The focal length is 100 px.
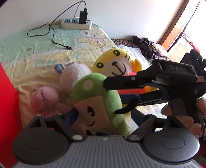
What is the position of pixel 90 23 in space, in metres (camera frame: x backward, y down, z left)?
(-0.420, -0.324, 0.083)

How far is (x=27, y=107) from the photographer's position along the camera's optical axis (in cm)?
15.9

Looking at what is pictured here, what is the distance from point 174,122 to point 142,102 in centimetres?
9.8

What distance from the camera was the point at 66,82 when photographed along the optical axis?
0.558 ft

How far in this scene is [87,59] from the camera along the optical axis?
303mm

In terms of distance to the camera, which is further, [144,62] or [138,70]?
[144,62]

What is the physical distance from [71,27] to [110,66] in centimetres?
35.9

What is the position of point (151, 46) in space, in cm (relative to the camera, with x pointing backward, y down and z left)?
(-82.0, -39.5, -45.2)

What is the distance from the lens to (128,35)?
0.729 meters

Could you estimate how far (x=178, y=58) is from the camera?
1.671 m

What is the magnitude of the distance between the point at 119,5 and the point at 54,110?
68.2 cm

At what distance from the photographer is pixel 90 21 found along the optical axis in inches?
17.31

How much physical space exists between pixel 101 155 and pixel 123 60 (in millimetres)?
205

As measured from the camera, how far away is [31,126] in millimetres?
63

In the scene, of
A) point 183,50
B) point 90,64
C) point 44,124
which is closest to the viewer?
point 44,124

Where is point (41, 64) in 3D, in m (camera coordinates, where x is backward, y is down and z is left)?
(-0.238, -0.067, 0.200)

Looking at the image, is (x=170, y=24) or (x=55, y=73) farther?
(x=170, y=24)

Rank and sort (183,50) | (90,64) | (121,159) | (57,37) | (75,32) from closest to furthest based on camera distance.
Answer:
(121,159) < (90,64) < (57,37) < (75,32) < (183,50)

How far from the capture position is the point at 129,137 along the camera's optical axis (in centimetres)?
6.0

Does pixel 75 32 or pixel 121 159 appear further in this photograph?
pixel 75 32

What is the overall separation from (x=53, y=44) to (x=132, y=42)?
686 mm

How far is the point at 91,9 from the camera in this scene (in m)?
0.433

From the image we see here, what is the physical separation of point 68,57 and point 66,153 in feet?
0.969
